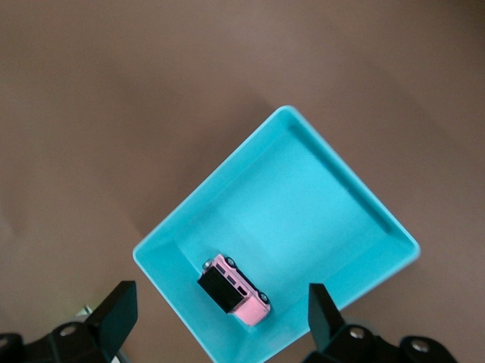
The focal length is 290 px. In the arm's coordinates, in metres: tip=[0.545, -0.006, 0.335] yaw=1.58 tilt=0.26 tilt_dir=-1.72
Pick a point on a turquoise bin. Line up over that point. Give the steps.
Turquoise bin: at (283, 208)
Going straight down, the gripper lands at: (286, 204)
Offset right in the image ≈ -0.005 m
Offset up in the image ≈ -0.006 m
Image right, in the arm's axes = (cos(yaw), sin(yaw)) = (cos(1.58), sin(1.58)) = (-0.009, 1.000)
Image up, in the arm's axes = (-sin(yaw), cos(yaw)) = (-1.000, -0.009)
Move = offset right × image right + offset up × image up = -0.005 × (-0.009, 1.000) + (-0.006) × (-1.000, -0.009) = (0.006, -0.005) m
Target = tip + move = (0.545, -0.006) + (0.006, -0.005) = (0.551, -0.011) m
Length of the move = √(0.006² + (-0.005)²) = 0.008 m
Lined up before moving (within 0.02 m)? 0.008 < 0.02, so yes
